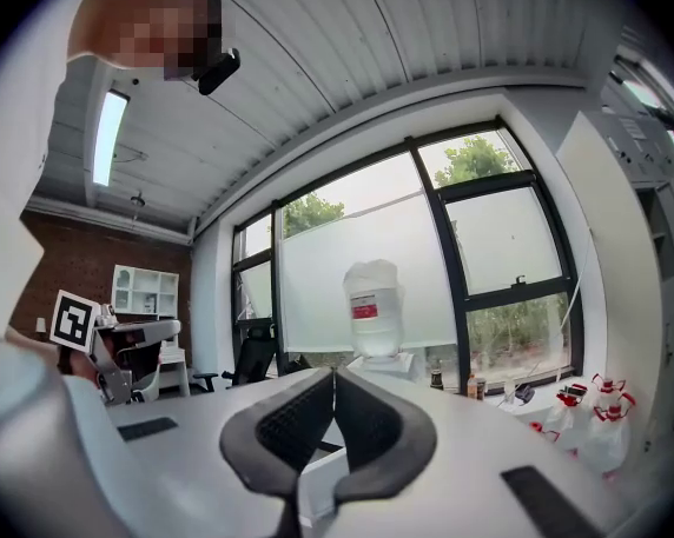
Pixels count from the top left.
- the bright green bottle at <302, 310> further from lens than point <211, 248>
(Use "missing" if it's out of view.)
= missing
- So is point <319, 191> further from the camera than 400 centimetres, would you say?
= Nope
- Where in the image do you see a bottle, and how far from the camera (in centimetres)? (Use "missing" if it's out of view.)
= <372, 309>, 75.3 centimetres
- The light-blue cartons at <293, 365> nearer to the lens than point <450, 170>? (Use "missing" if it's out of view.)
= missing
